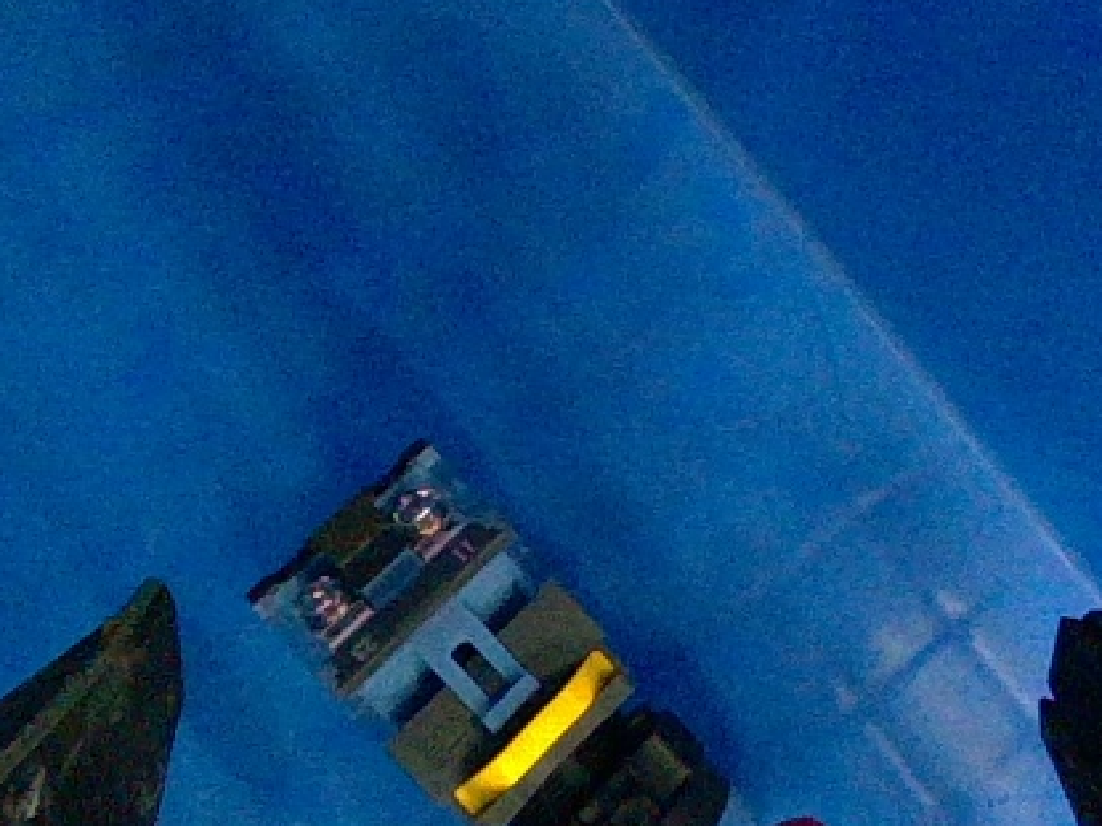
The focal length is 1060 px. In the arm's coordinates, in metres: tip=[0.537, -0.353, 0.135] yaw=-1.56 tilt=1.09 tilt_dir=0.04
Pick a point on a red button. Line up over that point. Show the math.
Red button: pixel (553, 774)
Where the gripper would land: (599, 768)
Gap right in the picture ≈ -0.007 m
Gap up in the picture ≈ -0.001 m
Picture right, in the arm's axes = (cos(yaw), sin(yaw)) = (cos(-1.56), sin(-1.56)) = (0.011, -1.000)
Picture up, in the arm's axes = (-sin(yaw), cos(yaw)) = (1.000, 0.011)
Move = gap right * picture right + gap up * picture up = -0.007 * (0.011, -1.000) + (-0.001) * (1.000, 0.011) = (-0.001, 0.007) m
Goal = tip + move = (0.537, -0.353) + (-0.001, 0.007) = (0.536, -0.346) m
Distance to move = sqrt((-0.001)^2 + 0.007^2) = 0.007 m
Lined up before the move (within 0.02 m)? 0.007 < 0.02, so yes
